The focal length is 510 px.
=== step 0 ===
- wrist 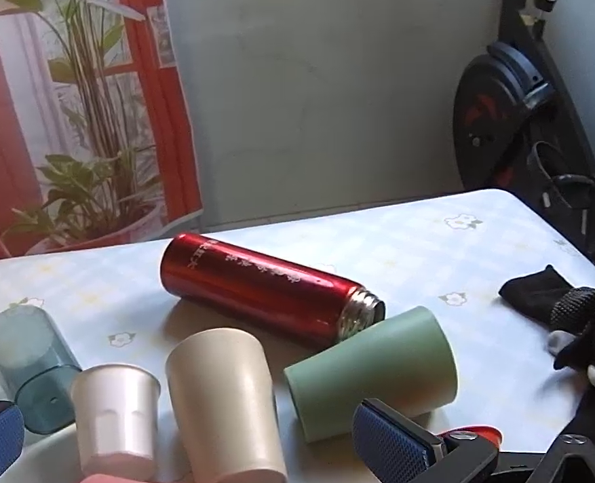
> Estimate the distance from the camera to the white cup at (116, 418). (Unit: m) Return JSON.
{"value_m": 0.280}
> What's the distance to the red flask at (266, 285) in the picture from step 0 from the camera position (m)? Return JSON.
{"value_m": 0.391}
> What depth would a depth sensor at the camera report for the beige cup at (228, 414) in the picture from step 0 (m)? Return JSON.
{"value_m": 0.276}
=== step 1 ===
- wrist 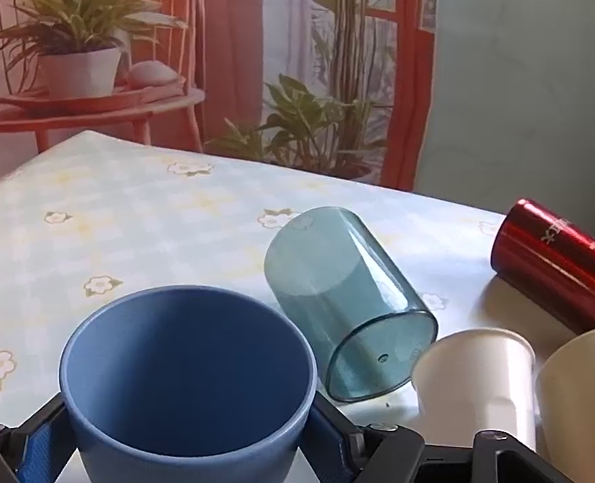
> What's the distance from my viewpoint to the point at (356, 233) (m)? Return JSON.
{"value_m": 0.273}
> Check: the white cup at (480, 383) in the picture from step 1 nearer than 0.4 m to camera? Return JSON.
{"value": true}
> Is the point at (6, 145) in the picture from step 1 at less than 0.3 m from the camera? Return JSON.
{"value": false}
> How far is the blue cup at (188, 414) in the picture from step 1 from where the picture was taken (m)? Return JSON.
{"value_m": 0.148}
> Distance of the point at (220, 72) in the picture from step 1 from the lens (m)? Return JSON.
{"value_m": 0.857}
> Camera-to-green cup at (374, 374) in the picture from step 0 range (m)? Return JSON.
{"value_m": 0.298}
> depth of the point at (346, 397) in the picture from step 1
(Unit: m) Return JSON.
{"value_m": 0.249}
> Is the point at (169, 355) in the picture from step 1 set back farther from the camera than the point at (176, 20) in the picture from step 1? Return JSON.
{"value": false}
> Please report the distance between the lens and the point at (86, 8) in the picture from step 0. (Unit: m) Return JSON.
{"value_m": 0.878}
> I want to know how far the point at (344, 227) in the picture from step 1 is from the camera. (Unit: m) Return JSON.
{"value_m": 0.277}
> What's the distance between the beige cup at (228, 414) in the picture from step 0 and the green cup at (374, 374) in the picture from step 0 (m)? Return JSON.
{"value_m": 0.091}
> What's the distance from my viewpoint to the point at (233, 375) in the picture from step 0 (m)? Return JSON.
{"value_m": 0.295}
